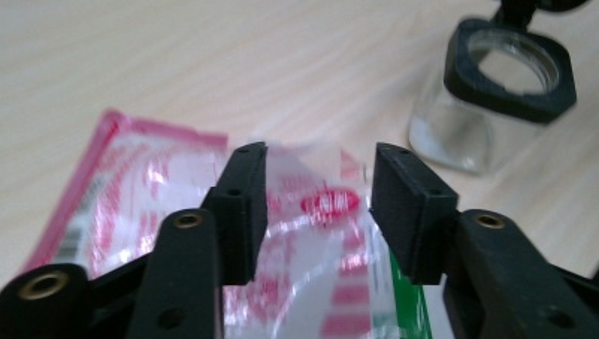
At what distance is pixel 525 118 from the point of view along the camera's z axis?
0.622ft

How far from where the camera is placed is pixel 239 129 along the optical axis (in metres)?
0.257

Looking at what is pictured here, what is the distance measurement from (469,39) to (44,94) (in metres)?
0.319

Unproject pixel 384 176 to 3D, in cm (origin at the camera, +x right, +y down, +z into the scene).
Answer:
(2.5, 0.2, 9.6)

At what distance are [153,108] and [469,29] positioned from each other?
240 mm

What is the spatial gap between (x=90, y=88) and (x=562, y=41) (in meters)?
0.481

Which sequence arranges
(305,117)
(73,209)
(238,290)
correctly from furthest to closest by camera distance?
(305,117) > (73,209) > (238,290)

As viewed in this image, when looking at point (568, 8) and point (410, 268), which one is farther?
point (568, 8)

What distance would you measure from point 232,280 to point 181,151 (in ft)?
0.365

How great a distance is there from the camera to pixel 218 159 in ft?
0.553

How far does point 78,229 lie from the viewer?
0.166m

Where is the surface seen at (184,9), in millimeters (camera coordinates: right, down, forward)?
(-117, -162, 328)

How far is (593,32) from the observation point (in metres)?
0.373

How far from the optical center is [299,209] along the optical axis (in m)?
0.164

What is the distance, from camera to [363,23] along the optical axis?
0.343 meters

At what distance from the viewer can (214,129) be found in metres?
0.255

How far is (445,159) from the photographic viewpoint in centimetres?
26.1

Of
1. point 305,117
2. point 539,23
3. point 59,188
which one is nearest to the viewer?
point 59,188

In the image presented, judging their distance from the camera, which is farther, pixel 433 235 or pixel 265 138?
pixel 265 138

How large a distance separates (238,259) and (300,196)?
0.089 m

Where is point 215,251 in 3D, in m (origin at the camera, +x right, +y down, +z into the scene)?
(-0.016, 0.016, 0.062)

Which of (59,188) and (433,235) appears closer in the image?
(433,235)

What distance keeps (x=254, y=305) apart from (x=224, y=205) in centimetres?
9.0
